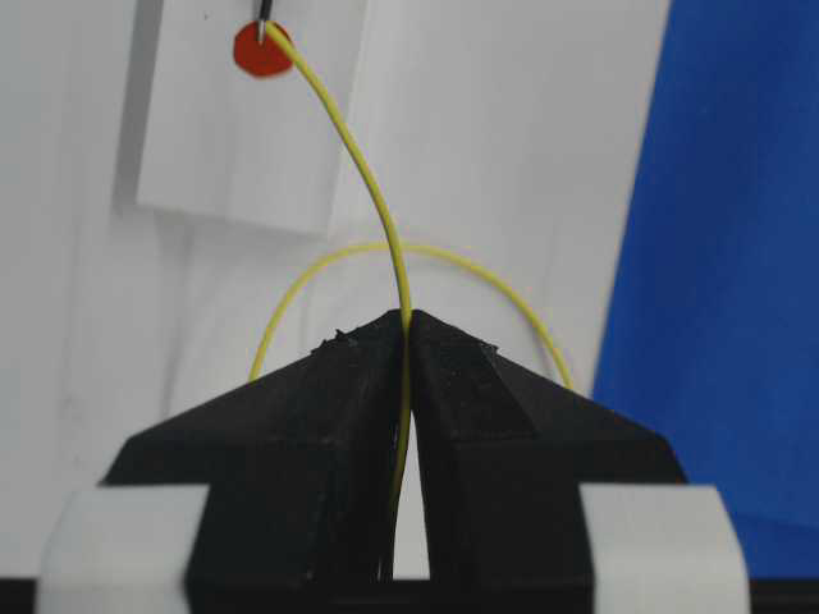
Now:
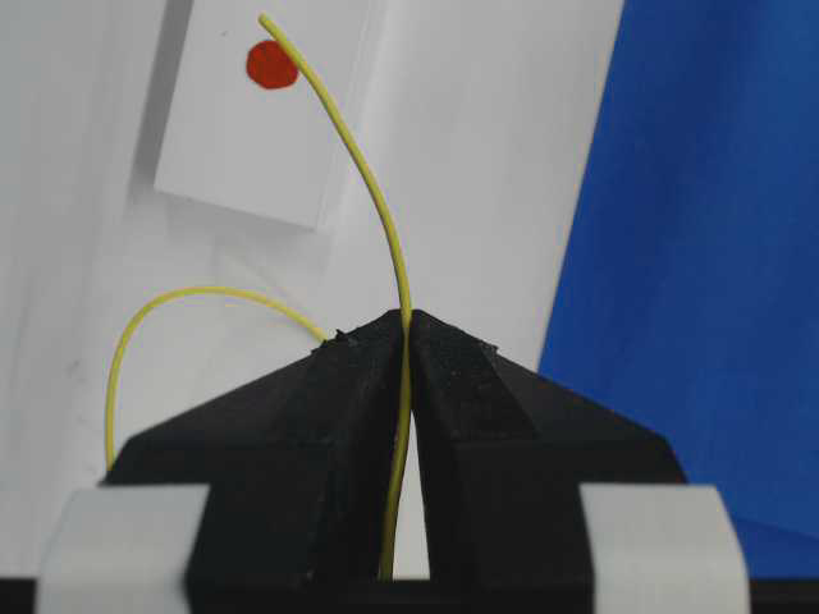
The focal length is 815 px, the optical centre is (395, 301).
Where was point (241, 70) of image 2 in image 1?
[227, 57]
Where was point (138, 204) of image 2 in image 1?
[121, 215]
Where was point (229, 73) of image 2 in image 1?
[214, 60]
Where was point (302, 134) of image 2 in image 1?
[300, 129]
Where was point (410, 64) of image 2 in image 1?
[423, 42]
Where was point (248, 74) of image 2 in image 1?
[236, 61]
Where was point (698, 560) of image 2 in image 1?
on the gripper
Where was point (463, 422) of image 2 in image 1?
on the gripper
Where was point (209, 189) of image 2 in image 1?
[196, 197]
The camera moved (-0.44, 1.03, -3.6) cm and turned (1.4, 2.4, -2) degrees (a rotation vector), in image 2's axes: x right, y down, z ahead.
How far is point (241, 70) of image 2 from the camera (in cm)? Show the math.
In image 1: (227, 57)
Lens distortion: small
Without the rotation = (227, 57) rotated by (-1.4, -2.4, 2) degrees = (201, 70)
Disparity in x = 201 - 241 = -40 px
Pixels from centre = 201 - 395 = -194 px
Depth = (focal length × move right - pixels from centre × move ahead) / disparity = (815 × (-0.44) - (-194) × (-3.6)) / (-40) = (-358.6 - 698.4) / (-40) = -1057 / (-40) = 26.4 cm
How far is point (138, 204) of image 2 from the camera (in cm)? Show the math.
In image 1: (121, 215)
Lens distortion: small
Without the rotation = (121, 215) rotated by (-1.4, -2.4, 2) degrees = (86, 224)
Disparity in x = 86 - 138 = -52 px
Pixels from centre = 86 - 395 = -309 px
Depth = (focal length × move right - pixels from centre × move ahead) / disparity = (815 × (-0.44) - (-309) × (-3.6)) / (-52) = (-358.6 - 1112.4) / (-52) = -1471 / (-52) = 28.3 cm
